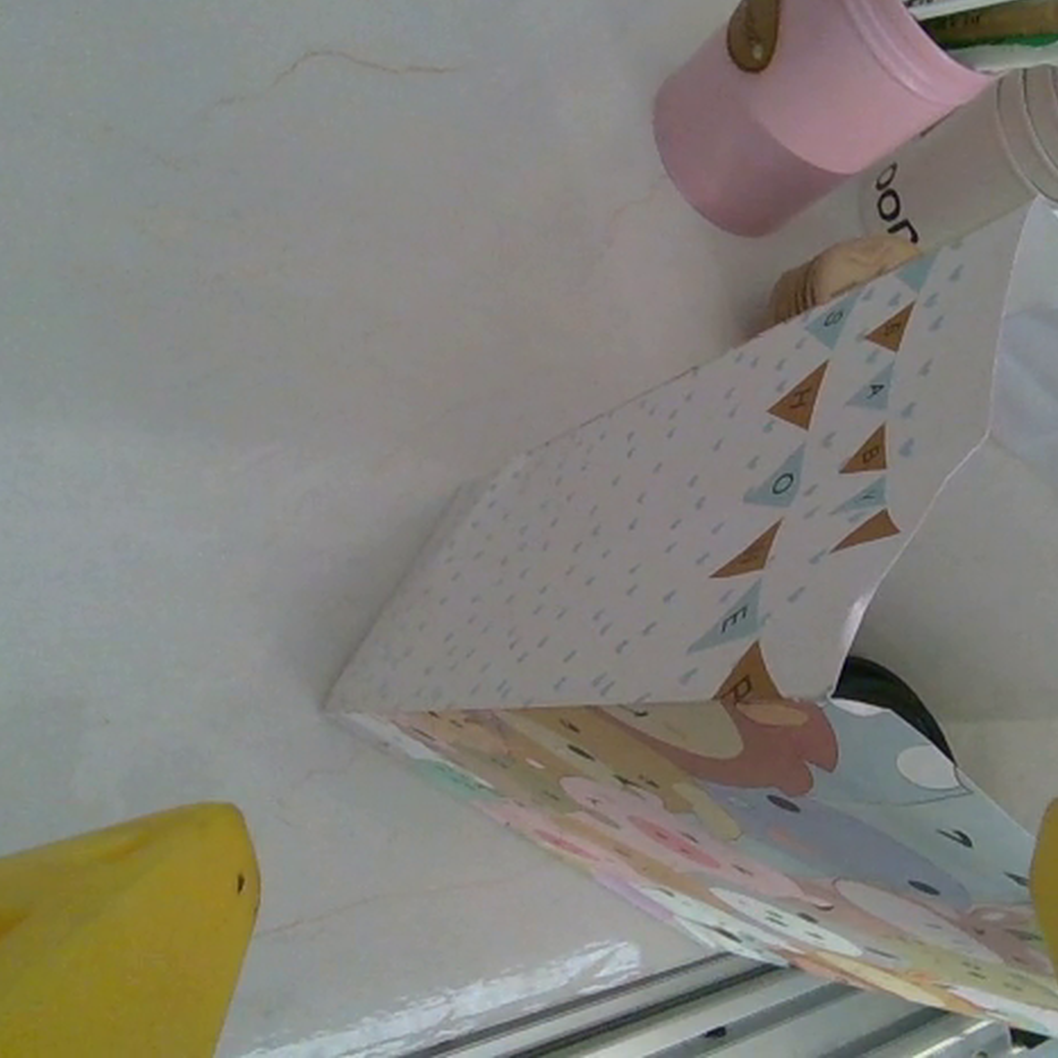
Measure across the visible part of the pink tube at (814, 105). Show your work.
Actual span ~ 9.1 cm
Endpoints: (753, 15), (859, 171)
Span in the image = sqrt((859 - 753)**2 + (171 - 15)**2) = 189 px
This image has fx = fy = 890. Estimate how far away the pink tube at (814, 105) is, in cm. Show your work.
Distance = focal length * actual span / span in the image = 890 * 9.1 / 189 = 42.9 cm
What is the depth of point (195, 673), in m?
0.311
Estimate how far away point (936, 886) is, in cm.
15.6
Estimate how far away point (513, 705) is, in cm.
18.4
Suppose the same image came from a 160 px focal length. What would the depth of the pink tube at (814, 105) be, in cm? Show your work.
Distance = focal length * actual span / span in the image = 160 * 9.1 / 189 = 7.7 cm
